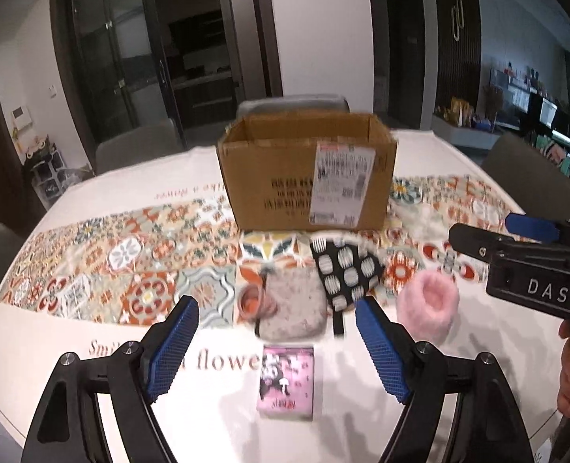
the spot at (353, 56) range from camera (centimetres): 111.8
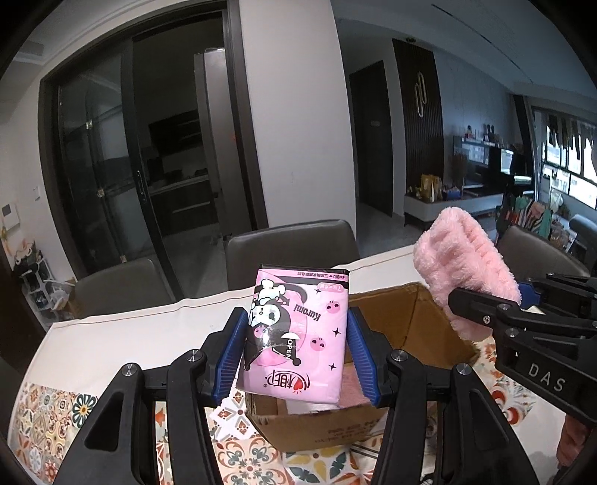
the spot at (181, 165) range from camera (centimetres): 288.6
